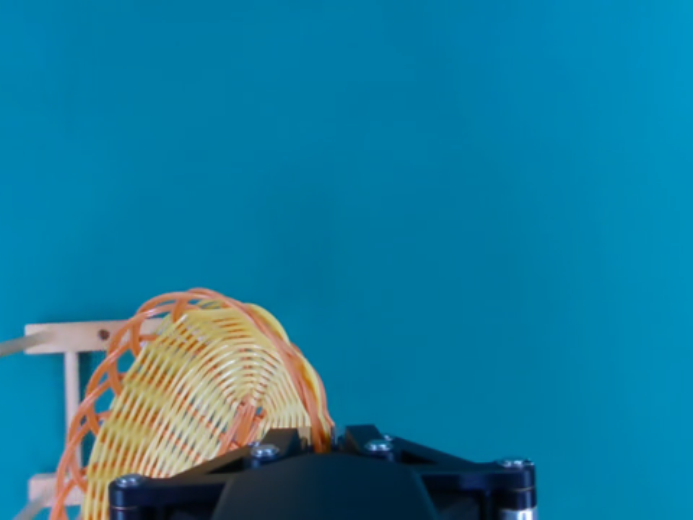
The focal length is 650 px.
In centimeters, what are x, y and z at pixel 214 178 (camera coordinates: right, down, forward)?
(-10.5, -6.5, 51.5)

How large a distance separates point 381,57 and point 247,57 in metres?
0.11

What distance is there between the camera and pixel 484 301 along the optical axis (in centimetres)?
53.8

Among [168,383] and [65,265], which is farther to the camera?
[65,265]

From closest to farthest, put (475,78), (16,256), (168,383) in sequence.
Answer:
(168,383)
(16,256)
(475,78)

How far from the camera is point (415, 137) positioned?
0.54 m

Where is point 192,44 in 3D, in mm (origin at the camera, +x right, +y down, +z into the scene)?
(-122, -171, 517)

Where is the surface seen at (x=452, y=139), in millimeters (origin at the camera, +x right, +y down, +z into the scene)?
(87, -99, 540)

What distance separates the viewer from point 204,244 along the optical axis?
51.2 cm

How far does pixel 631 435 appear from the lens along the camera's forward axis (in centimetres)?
54.9

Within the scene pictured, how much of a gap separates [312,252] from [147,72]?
19.1 cm

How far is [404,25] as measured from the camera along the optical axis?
0.54 meters

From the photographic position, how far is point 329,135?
52.7 cm

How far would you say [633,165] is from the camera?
557 millimetres

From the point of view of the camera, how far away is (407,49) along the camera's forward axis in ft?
1.76

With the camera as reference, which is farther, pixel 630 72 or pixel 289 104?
pixel 630 72

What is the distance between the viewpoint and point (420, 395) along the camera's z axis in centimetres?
52.9

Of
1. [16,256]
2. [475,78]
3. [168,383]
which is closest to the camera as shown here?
[168,383]

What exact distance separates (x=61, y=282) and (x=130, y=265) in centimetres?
5.3

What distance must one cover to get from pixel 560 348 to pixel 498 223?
0.380 ft

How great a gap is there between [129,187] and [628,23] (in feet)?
1.43

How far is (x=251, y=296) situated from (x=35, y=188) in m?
0.18

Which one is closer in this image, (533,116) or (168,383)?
(168,383)
